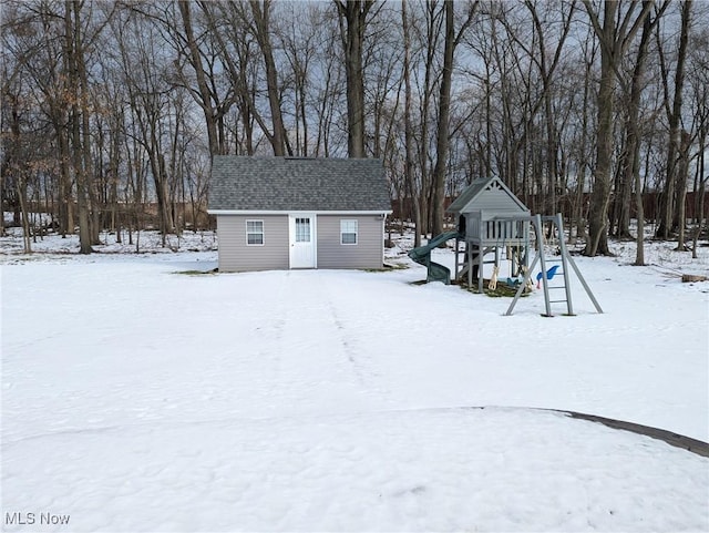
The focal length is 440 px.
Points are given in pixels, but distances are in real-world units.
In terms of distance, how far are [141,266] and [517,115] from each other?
28.2 metres

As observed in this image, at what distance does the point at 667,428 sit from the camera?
3.97 meters

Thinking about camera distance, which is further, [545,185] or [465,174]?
[465,174]

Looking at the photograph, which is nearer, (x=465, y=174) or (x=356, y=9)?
(x=356, y=9)

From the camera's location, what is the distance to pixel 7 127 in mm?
27000

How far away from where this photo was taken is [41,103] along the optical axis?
22203 mm

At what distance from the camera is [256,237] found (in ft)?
57.1

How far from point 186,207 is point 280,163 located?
43.1m

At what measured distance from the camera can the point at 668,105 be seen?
2439cm

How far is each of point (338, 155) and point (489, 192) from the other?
24.4 meters

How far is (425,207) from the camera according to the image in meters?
36.1

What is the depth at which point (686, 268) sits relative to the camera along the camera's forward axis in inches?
603

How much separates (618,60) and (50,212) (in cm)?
5213

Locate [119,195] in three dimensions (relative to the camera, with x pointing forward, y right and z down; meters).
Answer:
(37.84, -20.39, -6.14)

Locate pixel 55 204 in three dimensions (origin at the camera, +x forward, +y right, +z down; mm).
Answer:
(47219, -32263, -6704)

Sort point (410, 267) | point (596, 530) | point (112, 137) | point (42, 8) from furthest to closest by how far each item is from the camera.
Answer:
point (112, 137) → point (42, 8) → point (410, 267) → point (596, 530)

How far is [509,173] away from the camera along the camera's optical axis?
33.3m

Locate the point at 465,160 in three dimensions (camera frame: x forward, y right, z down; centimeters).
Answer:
(4456, 1135, -1085)

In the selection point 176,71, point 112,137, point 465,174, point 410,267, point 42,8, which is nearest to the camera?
point 410,267

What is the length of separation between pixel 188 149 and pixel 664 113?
36850 millimetres

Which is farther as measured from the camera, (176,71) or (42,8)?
(176,71)

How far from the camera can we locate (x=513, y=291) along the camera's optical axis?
1234 centimetres

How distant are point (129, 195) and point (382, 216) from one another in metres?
26.9
